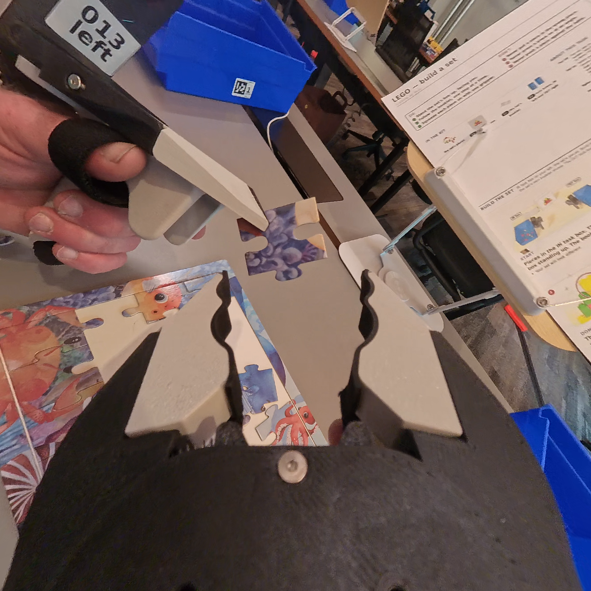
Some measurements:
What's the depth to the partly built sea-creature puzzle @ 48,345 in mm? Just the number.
197
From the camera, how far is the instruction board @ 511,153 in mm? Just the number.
313
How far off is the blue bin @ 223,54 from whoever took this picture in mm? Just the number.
391
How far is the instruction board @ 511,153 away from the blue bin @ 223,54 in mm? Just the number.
442
